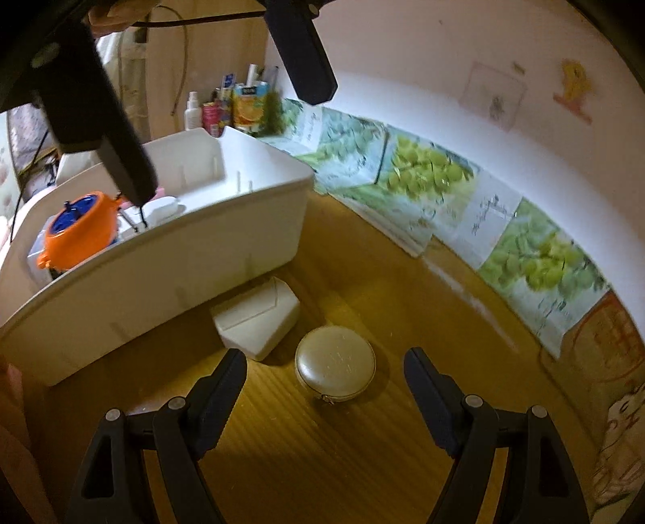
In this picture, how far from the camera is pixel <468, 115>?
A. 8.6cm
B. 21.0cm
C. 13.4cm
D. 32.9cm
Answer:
B
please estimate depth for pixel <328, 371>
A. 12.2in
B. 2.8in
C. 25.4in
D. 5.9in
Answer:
D
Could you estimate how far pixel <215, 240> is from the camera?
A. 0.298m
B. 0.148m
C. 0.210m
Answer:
B
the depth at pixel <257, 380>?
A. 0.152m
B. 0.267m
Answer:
A
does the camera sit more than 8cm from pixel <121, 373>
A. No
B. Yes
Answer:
B
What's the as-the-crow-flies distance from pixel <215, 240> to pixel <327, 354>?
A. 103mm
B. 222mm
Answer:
A
